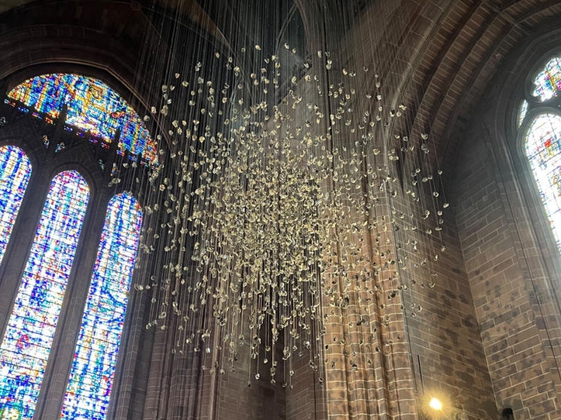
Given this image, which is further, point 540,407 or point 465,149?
point 465,149

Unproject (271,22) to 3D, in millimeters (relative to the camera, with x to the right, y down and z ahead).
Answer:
(-211, -4132, 12709)

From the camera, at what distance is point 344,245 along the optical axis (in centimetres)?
820

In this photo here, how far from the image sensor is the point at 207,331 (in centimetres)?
750

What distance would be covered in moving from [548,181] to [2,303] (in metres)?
9.14

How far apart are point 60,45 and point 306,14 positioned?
19.3 feet

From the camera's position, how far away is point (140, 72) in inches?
537

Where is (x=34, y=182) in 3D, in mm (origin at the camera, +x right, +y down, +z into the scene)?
(-4849, -544, 11082)

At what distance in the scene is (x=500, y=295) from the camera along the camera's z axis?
29.9 ft

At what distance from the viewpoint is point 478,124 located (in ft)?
34.6

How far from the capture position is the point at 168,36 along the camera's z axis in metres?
13.8

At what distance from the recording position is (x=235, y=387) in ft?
31.9

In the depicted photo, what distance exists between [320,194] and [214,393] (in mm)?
4114

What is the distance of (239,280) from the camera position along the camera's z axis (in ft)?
23.3

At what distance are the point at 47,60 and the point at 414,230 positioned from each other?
8.92 metres

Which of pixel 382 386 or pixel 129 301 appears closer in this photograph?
pixel 382 386

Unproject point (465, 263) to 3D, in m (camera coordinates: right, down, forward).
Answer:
(3.11, 0.90, 9.94)

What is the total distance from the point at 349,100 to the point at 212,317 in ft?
14.3

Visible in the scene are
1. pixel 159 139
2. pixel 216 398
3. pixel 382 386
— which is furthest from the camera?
pixel 159 139

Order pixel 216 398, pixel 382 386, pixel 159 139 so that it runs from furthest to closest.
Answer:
pixel 159 139 > pixel 216 398 > pixel 382 386

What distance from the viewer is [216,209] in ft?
25.5

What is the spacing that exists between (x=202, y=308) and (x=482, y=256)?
15.7 feet

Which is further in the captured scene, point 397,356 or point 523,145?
point 523,145
